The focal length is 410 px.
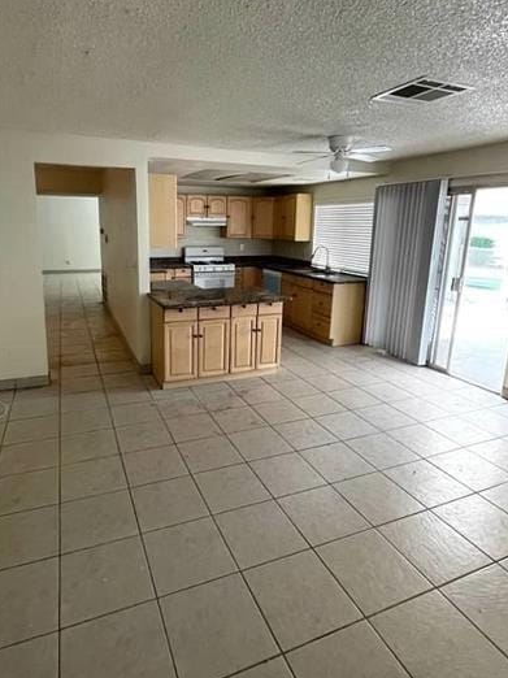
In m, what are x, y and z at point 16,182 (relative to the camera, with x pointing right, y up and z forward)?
(-2.17, 1.43, 3.44)

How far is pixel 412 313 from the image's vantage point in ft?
16.7

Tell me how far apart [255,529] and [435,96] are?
2.82 m

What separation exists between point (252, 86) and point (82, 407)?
115 inches

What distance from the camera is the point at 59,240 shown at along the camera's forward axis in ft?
33.8

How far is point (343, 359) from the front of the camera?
5.32 m

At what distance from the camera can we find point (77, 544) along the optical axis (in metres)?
2.13

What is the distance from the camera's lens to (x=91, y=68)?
6.60 feet

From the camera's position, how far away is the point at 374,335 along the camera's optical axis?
569 cm

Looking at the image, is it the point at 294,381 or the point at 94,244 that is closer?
the point at 294,381

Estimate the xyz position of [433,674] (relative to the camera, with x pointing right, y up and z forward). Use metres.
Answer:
(0.65, -1.24, 1.70)

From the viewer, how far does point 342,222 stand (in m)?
6.31

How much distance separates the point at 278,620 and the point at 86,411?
7.85 feet

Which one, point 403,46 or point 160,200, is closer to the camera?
point 403,46

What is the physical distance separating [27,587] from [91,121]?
312cm

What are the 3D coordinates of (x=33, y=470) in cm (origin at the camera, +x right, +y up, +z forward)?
(-149, -87, 270)

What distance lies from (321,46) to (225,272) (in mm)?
4849

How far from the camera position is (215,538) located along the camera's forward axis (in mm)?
2250

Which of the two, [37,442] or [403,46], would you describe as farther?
[37,442]

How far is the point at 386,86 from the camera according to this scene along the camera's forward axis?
2.39 metres

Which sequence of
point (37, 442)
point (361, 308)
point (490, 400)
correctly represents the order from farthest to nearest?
point (361, 308), point (490, 400), point (37, 442)

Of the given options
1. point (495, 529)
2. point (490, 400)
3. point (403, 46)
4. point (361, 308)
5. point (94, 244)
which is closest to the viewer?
point (403, 46)

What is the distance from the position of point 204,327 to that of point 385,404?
1.88 metres
